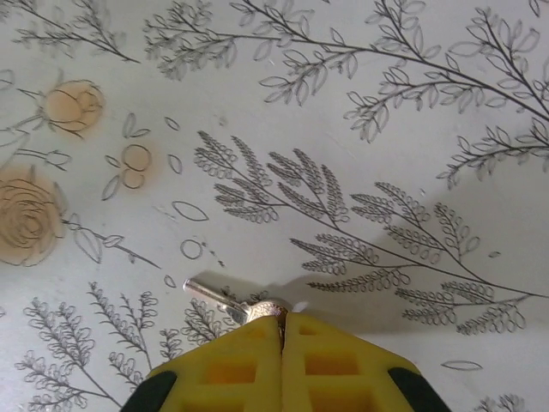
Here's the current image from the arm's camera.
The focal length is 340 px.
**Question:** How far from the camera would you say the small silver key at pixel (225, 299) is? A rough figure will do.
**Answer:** approx. 10cm

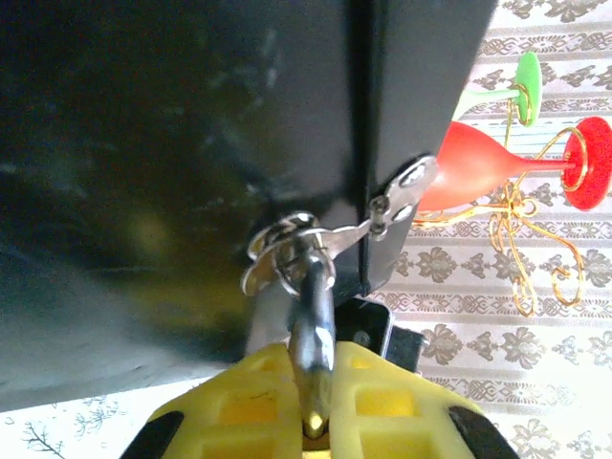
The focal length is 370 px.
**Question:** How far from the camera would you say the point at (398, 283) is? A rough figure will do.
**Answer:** approx. 69cm

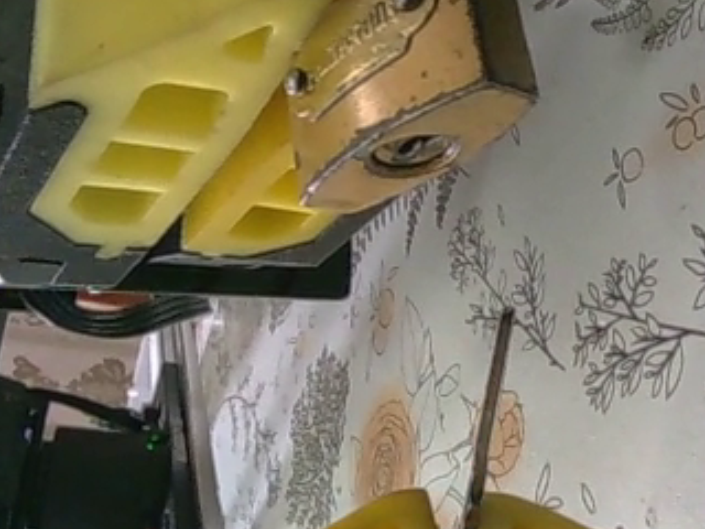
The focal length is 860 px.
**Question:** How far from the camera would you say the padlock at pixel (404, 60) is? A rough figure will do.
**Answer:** approx. 8cm

